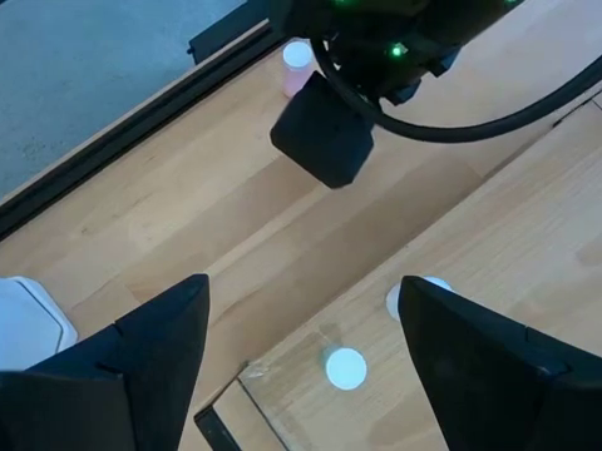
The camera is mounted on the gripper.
The approach-axis offset between the TCP and the white plant pot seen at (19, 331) is 155 mm.
For alignment with the white plant pot, the direction of travel is left.
From the lens, the pink bottle is about 370 mm away.
In the wrist view, the vertical jog that puts the tool tip in line with the pink bottle is 78 mm up.
